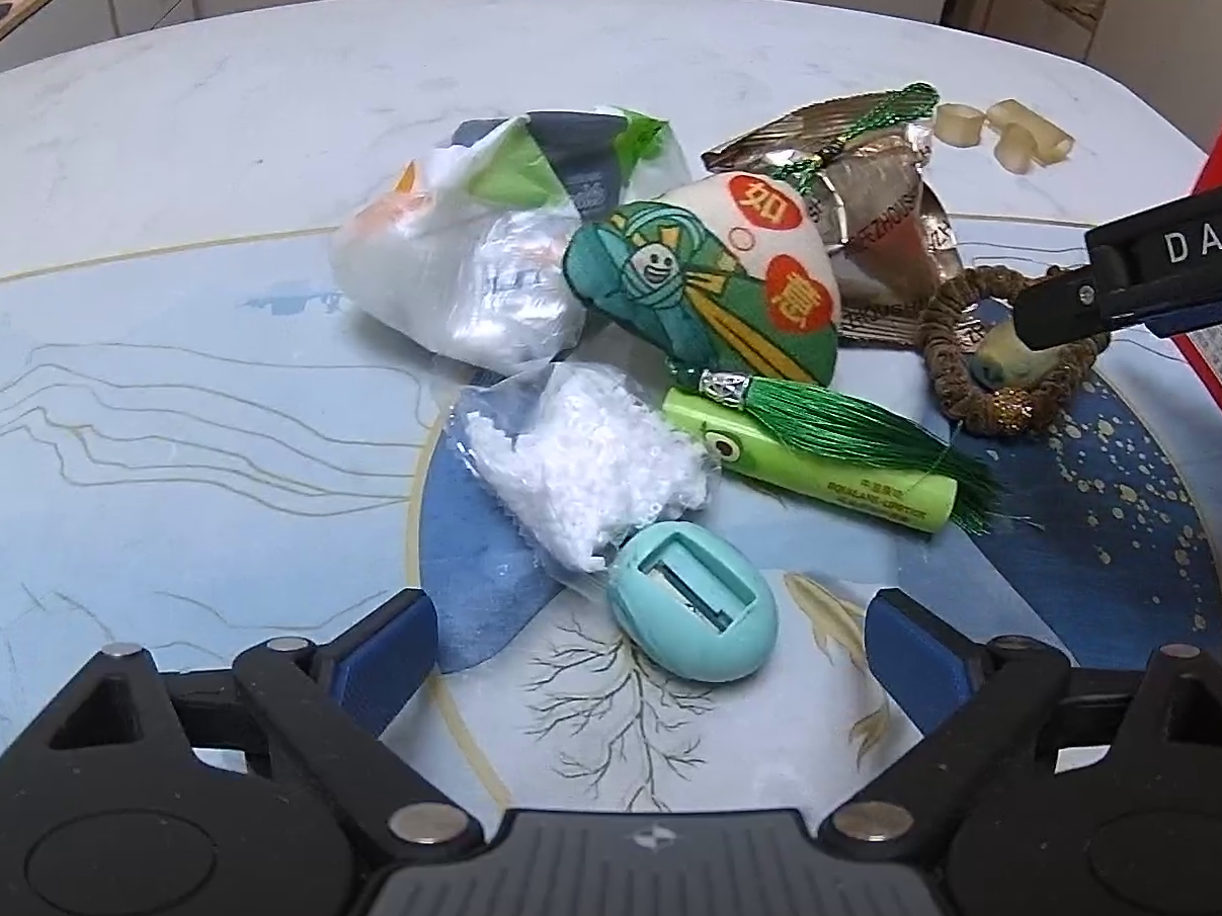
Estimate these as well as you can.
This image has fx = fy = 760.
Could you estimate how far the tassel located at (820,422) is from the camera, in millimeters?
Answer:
approx. 189 millimeters
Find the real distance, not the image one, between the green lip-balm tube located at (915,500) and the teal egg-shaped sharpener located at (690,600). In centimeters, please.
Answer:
approx. 6.8 centimeters
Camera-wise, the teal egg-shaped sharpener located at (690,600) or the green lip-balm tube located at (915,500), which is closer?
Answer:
the teal egg-shaped sharpener
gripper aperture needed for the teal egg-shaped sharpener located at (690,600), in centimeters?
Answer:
approx. 3.9 centimeters
